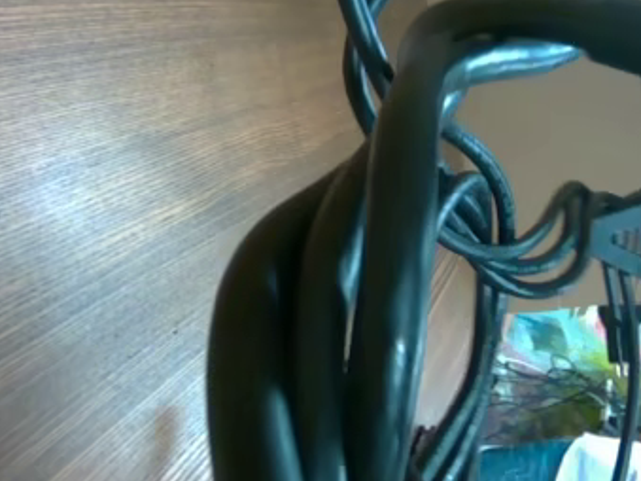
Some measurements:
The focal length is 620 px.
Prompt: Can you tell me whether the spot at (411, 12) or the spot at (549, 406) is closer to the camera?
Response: The spot at (411, 12) is nearer.

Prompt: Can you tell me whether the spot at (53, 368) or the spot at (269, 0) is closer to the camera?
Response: The spot at (53, 368) is nearer.

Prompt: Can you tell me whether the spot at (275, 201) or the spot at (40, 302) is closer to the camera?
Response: The spot at (40, 302) is nearer.

